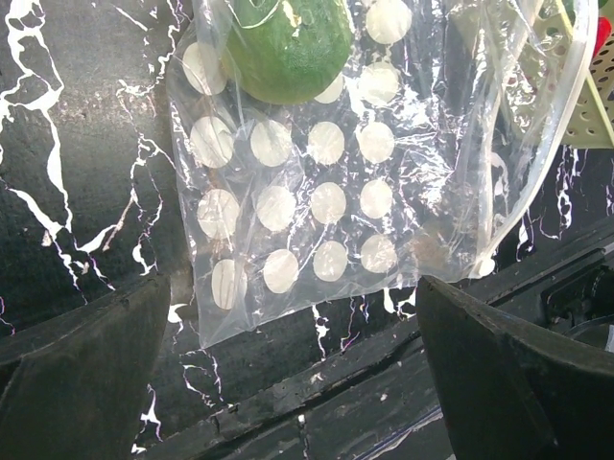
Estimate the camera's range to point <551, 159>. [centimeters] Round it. About 28 centimeters.
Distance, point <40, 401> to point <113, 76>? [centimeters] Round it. I'd say 19 centimeters.
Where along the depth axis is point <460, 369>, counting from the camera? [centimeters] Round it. It's 11 centimeters away.
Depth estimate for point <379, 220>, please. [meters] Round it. 0.32 meters.
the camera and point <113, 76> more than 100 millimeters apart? Yes
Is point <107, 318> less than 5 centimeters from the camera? No
